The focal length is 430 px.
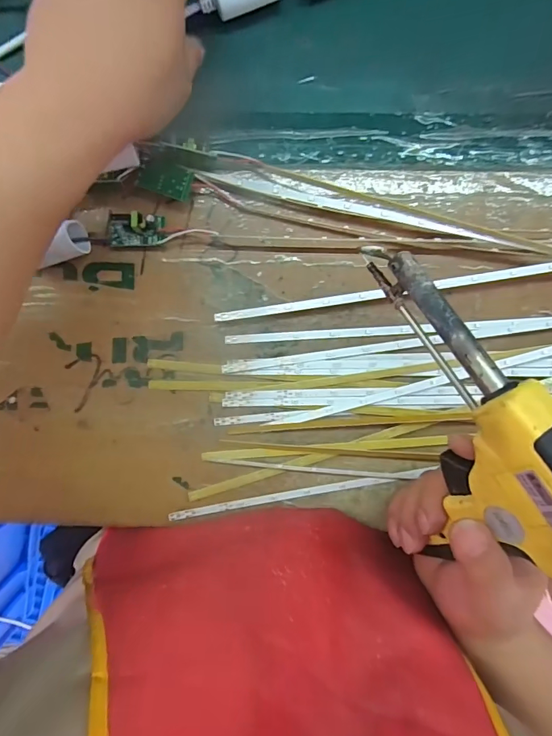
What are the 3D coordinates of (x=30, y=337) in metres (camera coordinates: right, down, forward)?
(-0.182, -0.023, 0.310)

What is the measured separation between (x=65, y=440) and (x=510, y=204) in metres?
0.361

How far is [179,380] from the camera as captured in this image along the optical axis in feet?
1.028

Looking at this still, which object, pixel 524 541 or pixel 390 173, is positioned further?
pixel 390 173

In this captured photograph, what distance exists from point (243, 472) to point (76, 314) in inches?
6.61

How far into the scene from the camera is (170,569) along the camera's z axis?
276mm

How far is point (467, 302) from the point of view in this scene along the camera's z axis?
316 mm

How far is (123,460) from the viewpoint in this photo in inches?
12.53

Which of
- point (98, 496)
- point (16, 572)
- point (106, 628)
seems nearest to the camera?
point (106, 628)

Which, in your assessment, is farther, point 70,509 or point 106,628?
point 70,509

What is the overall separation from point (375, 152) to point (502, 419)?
0.206 meters

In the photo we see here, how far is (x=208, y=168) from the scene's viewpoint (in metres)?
0.289

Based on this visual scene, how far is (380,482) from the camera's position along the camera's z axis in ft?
1.080

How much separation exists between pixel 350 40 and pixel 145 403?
29.3 centimetres

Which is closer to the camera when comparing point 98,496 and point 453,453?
point 453,453

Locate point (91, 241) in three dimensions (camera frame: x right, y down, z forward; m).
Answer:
(-0.132, -0.091, 0.299)

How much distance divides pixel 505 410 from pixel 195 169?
235mm

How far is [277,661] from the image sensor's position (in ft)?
0.665

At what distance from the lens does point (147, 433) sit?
318 mm

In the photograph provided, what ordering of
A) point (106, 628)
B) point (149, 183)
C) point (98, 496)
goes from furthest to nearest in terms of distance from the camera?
point (98, 496) → point (149, 183) → point (106, 628)

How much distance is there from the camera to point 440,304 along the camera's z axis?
0.224m

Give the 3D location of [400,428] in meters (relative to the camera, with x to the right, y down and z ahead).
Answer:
(0.088, 0.043, 0.318)

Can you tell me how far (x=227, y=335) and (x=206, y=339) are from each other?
15 millimetres
